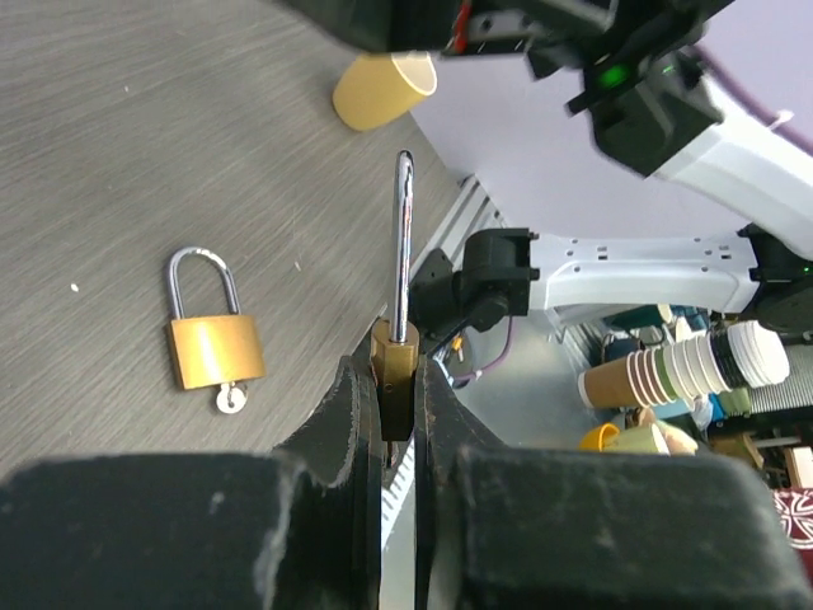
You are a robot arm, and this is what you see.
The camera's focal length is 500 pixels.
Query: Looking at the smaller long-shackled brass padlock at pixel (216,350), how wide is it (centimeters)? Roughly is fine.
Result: 6
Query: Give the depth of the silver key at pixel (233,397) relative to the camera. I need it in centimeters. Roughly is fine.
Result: 37
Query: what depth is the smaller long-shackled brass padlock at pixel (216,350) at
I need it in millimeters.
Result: 360
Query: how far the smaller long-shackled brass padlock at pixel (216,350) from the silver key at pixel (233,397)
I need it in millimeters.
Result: 37
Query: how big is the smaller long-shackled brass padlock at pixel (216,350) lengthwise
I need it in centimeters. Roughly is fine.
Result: 13
